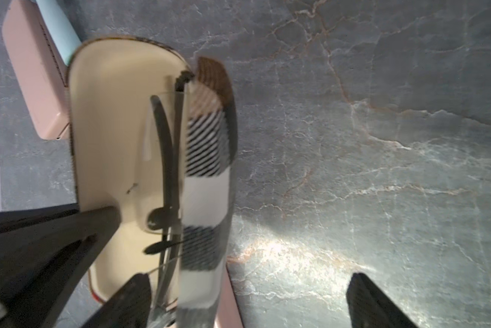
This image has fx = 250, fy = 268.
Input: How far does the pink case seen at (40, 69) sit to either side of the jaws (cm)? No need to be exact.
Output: For the pink case seen at (40, 69): 24 centimeters left.
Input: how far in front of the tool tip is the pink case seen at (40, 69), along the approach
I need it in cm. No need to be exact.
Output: Looks like 23 centimeters.
